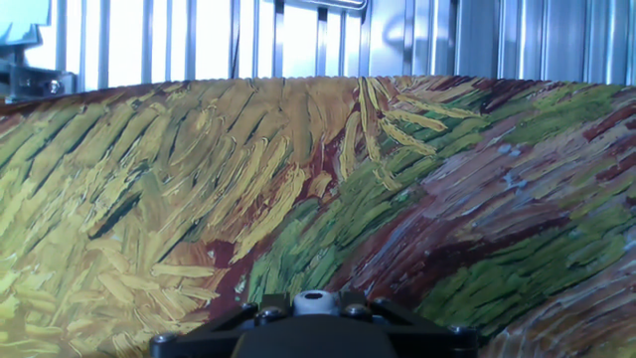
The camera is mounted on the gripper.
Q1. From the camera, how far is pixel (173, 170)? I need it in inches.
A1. 16.2

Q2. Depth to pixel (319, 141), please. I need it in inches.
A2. 16.3

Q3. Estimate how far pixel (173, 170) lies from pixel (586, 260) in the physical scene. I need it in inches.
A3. 15.2

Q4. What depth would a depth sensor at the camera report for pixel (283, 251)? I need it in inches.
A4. 16.4

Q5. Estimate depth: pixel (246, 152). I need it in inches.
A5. 16.2

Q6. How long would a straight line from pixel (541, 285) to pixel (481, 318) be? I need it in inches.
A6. 2.4

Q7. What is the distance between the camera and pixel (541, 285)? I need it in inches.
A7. 16.3

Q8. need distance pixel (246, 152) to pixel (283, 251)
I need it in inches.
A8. 3.8

